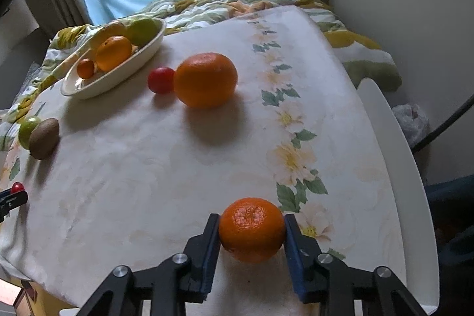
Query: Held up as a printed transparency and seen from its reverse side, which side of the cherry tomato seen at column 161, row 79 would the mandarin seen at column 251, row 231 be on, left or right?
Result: Left
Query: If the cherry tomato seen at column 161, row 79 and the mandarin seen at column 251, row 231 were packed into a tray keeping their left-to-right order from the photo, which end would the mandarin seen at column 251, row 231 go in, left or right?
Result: Right
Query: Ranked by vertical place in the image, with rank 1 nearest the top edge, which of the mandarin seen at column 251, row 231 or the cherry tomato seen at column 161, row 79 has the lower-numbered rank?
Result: The cherry tomato
